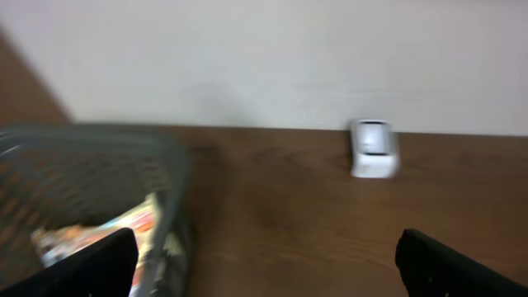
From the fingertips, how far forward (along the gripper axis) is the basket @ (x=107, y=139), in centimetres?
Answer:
roughly 27.7 cm
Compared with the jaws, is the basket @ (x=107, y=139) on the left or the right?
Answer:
left
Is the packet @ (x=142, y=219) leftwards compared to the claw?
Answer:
yes
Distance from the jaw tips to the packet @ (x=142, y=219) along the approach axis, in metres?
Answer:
roughly 0.286 m
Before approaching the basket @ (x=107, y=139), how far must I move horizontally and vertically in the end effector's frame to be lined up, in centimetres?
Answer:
left by 22.6 cm, down by 8.2 cm
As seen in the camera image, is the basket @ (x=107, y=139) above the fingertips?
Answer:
yes
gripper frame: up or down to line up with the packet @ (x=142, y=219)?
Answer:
down
